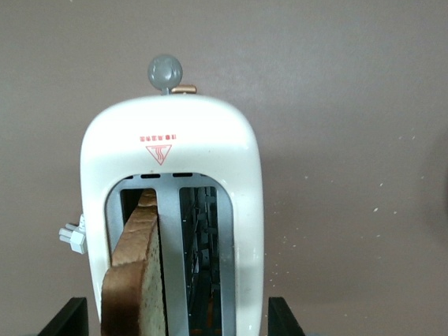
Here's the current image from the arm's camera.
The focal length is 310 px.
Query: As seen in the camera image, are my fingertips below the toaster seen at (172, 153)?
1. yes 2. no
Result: 1
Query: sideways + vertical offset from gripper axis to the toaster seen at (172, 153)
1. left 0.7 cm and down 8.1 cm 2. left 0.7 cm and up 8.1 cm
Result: 2
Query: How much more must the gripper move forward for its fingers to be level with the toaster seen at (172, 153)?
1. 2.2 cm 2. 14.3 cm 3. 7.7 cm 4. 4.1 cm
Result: 4
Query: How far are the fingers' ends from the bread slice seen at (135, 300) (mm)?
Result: 25 mm.
